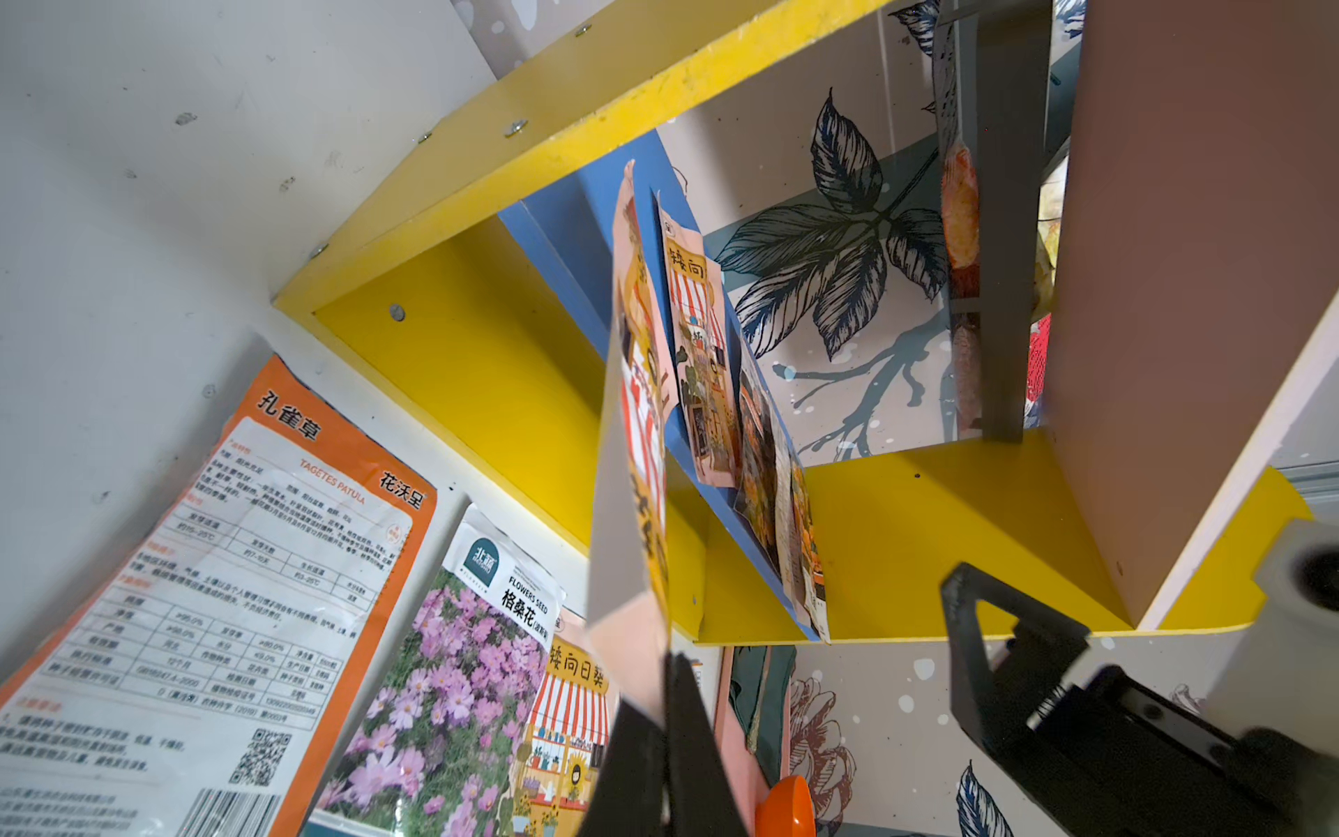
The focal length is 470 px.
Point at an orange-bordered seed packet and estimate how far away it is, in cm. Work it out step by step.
Pixel: (217, 543)
Opposite edges: (114, 576), (331, 755)
Size in the image = √((331 - 114)² + (755 - 576)²) = 281 px
Physical size ≈ 10.6 cm
Depth = focal length · physical size / size in the image = 470 · 10.6 / 281 = 17.7 cm
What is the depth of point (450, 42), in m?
0.375
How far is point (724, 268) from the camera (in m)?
0.604
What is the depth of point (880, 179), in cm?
50.8
